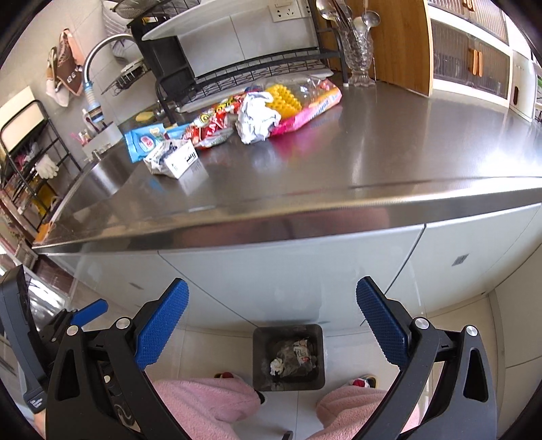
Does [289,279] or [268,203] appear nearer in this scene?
[268,203]

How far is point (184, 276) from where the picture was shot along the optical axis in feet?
1.106

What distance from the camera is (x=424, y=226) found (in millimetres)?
195

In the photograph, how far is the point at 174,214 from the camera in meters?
0.203

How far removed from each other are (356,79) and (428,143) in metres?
0.254

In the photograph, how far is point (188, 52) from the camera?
0.452 meters

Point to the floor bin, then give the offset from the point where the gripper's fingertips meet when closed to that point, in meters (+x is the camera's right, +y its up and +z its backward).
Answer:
(288,358), offset (0.059, -0.420, -0.465)

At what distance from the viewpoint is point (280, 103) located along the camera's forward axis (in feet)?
0.758

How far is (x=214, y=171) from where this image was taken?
0.233m

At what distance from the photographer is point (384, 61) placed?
0.294m

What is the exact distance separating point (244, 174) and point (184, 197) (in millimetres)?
72

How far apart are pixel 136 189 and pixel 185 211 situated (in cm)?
14.7

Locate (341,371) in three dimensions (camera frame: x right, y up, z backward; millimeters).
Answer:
(279, -589, -634)

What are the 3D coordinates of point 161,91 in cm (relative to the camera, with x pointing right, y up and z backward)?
(-25.4, 30.5, -36.6)

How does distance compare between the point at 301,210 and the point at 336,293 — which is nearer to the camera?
the point at 301,210

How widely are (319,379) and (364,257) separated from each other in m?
0.428

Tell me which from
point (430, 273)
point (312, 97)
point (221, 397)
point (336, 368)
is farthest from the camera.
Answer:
point (336, 368)

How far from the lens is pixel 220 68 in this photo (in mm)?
504
